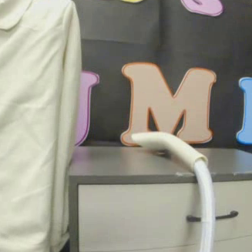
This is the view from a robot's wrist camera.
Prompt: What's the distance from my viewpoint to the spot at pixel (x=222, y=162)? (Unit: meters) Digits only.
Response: 0.546

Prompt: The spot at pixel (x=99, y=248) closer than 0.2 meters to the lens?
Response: no

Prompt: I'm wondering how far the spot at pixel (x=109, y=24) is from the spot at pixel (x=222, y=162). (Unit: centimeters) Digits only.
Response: 64.4

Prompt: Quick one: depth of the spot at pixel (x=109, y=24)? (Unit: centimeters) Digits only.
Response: 83.4

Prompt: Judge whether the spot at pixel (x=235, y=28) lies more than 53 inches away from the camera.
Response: no

